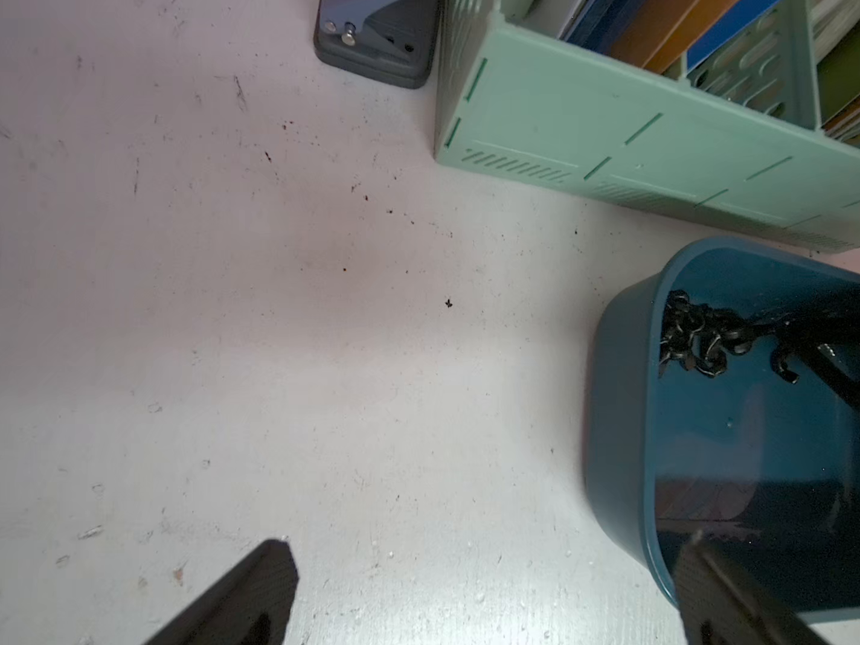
Question: Is the wing nuts @ 692,346 closer to the image's right edge than to its left edge?
[a] yes
[b] no
Answer: a

Question: If a plan requires the wing nuts @ 692,346 to be right of the gripper in the camera view, is that requirement met?
[a] yes
[b] no
Answer: a

